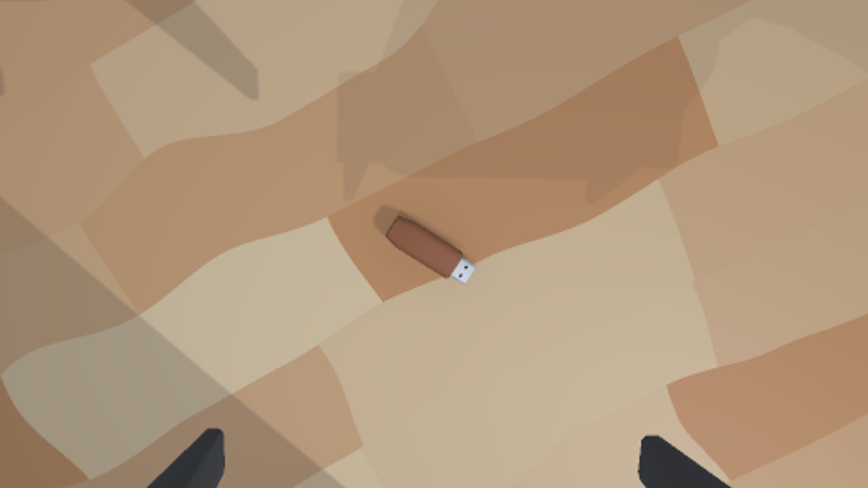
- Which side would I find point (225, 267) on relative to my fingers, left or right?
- Should be left.
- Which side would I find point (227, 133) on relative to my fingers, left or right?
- Should be left.
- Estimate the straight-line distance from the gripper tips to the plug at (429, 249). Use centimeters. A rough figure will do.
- 11 cm, roughly.
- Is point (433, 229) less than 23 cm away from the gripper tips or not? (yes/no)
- Yes.
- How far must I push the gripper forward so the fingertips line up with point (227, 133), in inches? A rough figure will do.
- Around 4 in to go.
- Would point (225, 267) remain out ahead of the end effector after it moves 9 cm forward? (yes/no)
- Yes.
